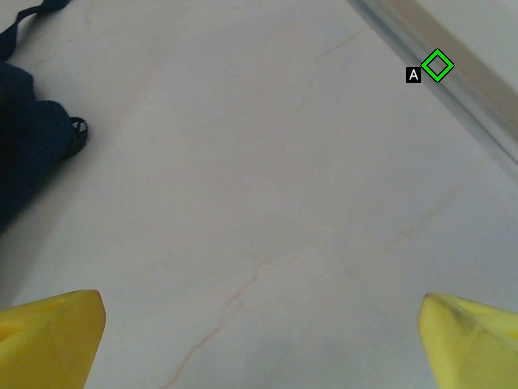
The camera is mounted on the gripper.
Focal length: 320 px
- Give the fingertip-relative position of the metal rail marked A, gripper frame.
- right: 0.155 metres; up: 0.049 metres; forward: 0.233 metres
